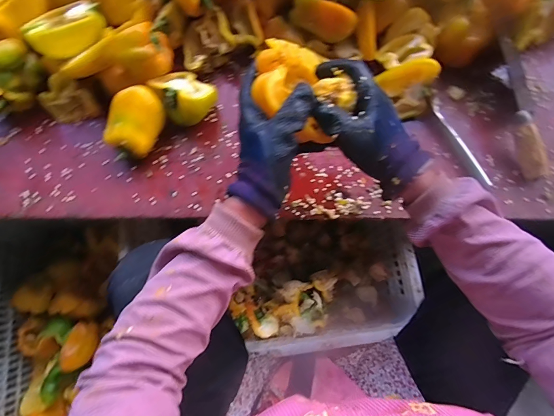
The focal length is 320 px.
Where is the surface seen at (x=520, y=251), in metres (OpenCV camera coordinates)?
(0.235, 0.042, 0.309)

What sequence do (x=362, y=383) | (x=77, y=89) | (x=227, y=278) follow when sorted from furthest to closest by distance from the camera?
(x=77, y=89)
(x=362, y=383)
(x=227, y=278)

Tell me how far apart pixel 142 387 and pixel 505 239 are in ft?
1.171

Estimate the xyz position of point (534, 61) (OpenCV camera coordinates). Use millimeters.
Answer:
(450, -255, 558)

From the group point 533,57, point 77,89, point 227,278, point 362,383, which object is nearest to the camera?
point 227,278

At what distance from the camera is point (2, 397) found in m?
0.666

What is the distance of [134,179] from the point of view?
50.3 cm

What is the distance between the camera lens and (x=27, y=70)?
1.639 ft

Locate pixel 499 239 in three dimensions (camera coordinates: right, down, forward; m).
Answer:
(0.216, 0.031, 0.311)

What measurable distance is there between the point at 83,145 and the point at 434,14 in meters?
0.599

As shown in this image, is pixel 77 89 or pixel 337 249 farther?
pixel 337 249

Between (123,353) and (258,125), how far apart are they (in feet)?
0.816

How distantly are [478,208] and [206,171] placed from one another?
365mm

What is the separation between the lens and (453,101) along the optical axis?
0.529m

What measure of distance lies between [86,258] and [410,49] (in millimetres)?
810

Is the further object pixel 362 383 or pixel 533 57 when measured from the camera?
pixel 533 57

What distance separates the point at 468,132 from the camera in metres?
0.525

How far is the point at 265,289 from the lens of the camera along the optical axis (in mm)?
636

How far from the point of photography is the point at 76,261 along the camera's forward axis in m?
0.760

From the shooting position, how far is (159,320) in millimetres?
291

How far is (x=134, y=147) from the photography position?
47.1 centimetres

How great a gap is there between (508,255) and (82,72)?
600mm

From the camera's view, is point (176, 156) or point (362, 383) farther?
point (176, 156)
